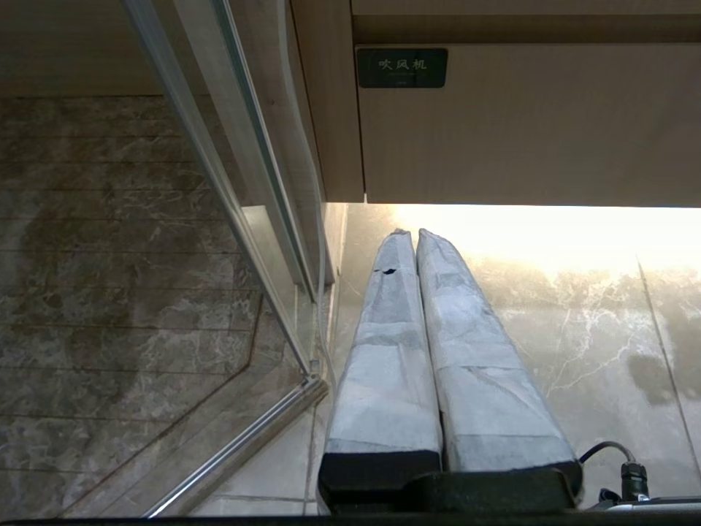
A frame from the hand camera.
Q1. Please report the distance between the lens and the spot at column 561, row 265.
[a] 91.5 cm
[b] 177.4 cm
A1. a

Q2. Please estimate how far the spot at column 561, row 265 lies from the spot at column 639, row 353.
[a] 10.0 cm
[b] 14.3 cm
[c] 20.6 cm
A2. c

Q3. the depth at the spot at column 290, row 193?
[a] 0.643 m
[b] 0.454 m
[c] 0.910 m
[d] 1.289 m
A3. a

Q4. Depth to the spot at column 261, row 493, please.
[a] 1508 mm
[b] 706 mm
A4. b

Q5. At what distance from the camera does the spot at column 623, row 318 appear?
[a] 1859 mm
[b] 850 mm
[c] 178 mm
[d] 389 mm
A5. b

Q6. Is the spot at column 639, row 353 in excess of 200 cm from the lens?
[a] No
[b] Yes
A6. a

